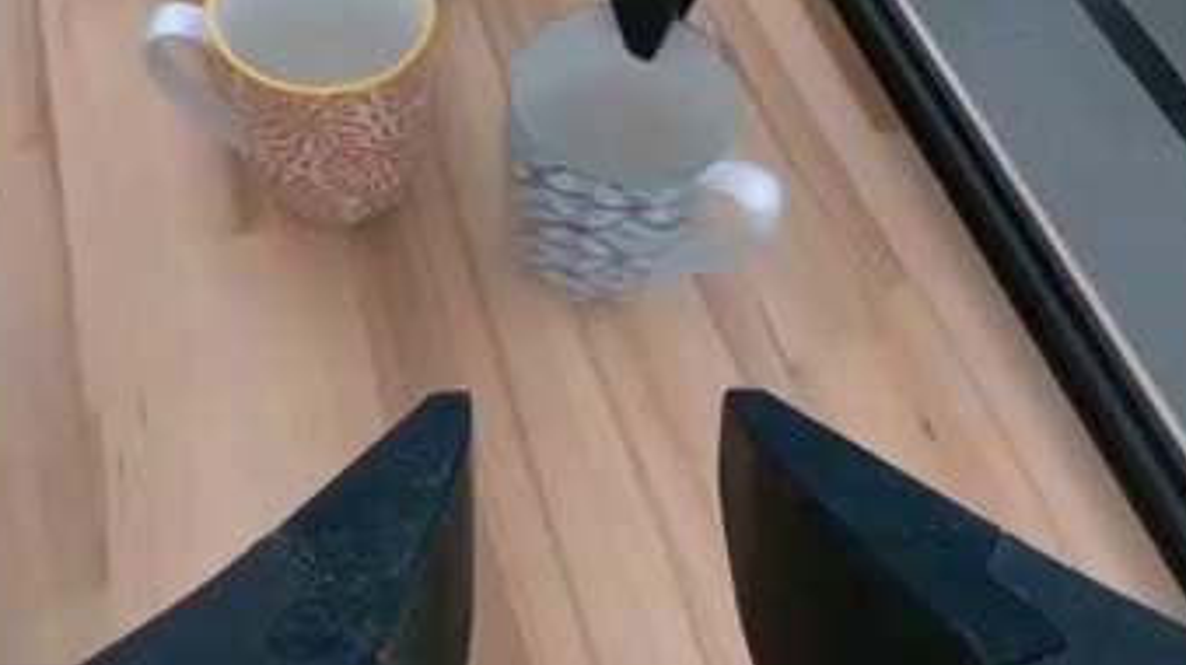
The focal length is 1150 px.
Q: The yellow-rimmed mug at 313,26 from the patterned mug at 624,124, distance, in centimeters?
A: The distance is about 13.5 cm.
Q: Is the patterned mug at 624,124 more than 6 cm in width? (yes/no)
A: Yes.
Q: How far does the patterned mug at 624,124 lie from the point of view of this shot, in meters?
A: I'd estimate 0.404 m.
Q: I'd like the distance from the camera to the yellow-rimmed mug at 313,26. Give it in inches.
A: The yellow-rimmed mug at 313,26 sits about 17.8 in away.
